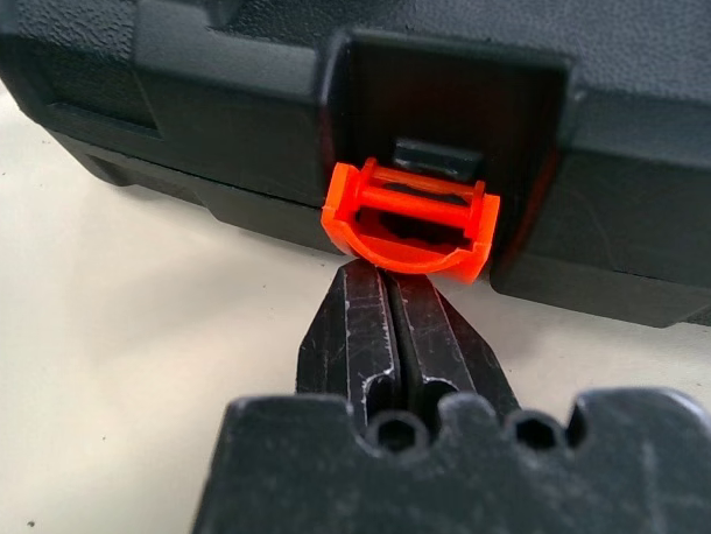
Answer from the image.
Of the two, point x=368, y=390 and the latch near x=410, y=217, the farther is the latch near x=410, y=217.
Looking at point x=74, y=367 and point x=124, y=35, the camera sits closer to point x=124, y=35.
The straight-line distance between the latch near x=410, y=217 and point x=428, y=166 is 1.0 centimeters.
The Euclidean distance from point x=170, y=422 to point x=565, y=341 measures 9.1 centimeters.
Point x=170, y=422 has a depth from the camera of 10.5 centimeters.
